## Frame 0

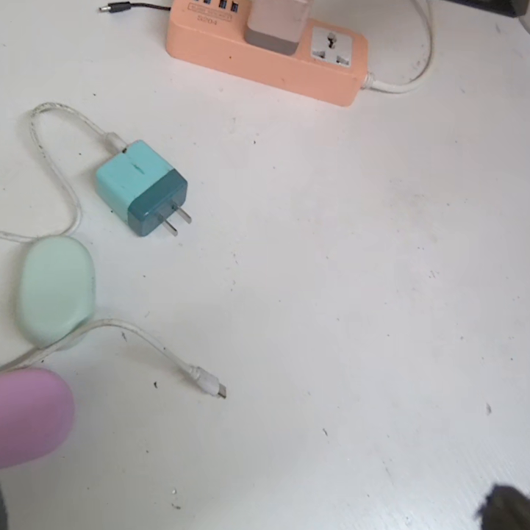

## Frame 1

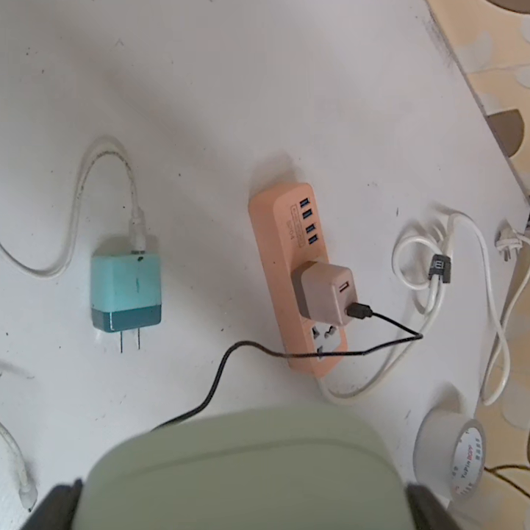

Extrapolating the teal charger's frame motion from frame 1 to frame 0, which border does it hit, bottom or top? top
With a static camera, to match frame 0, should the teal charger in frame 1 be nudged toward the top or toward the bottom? toward the top
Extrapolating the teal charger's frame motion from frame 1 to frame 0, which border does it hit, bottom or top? top
